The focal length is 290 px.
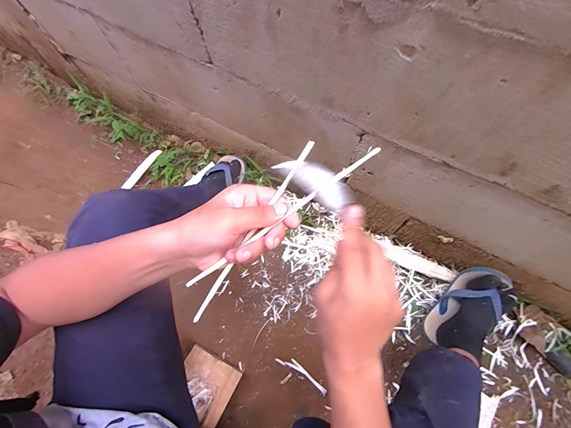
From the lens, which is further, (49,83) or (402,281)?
(49,83)

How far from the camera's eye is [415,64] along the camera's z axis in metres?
0.32

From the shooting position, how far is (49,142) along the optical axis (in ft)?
3.34

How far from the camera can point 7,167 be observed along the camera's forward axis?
97.5 cm

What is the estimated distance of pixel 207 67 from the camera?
1.733 feet

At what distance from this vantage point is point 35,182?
0.95 meters

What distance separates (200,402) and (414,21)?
704 millimetres

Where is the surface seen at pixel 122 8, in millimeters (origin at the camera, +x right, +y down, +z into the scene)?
(-295, -372, 517)

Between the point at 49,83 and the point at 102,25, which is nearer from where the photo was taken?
the point at 102,25

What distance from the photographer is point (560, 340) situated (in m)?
0.66

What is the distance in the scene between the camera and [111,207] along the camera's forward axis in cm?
37.3

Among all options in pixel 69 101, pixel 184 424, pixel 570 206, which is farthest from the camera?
pixel 69 101

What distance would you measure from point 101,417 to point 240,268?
1.466 ft

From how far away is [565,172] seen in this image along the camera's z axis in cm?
33.7

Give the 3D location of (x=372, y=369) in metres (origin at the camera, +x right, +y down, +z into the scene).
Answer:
(0.084, 0.151, 0.276)

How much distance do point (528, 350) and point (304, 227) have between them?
0.62m

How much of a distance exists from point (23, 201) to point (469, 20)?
1209mm

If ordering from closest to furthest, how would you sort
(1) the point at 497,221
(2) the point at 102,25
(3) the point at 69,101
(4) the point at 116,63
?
(1) the point at 497,221 < (2) the point at 102,25 < (4) the point at 116,63 < (3) the point at 69,101

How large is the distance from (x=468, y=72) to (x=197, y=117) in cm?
63.5

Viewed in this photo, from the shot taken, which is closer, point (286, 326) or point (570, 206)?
point (570, 206)

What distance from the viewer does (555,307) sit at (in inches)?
24.92

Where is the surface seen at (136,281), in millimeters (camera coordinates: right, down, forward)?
(-153, 69, 292)

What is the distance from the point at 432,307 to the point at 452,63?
599mm
